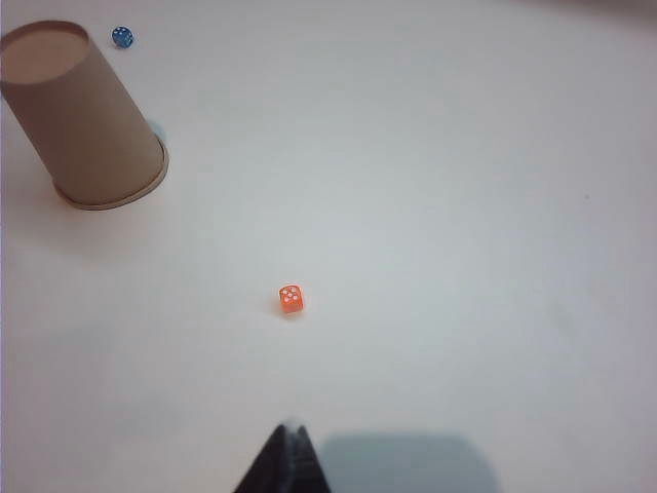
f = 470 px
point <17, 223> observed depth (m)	0.302
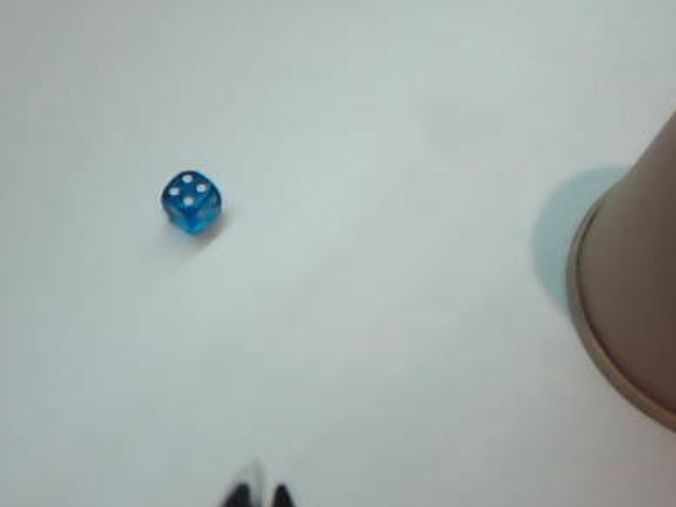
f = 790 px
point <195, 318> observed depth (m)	0.196
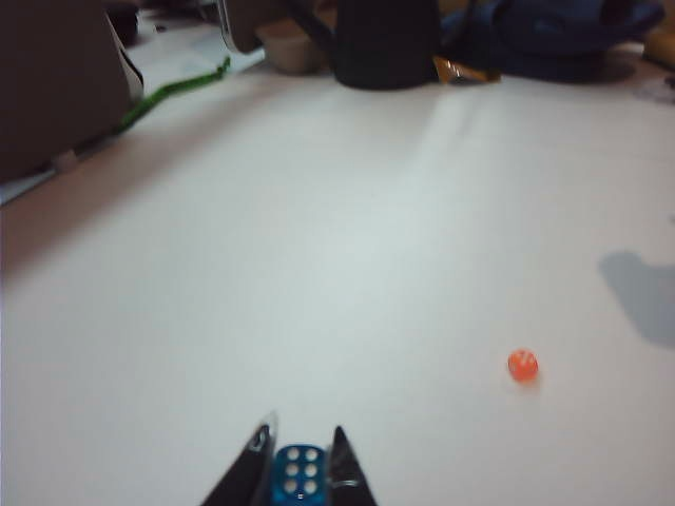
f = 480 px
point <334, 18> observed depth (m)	0.673
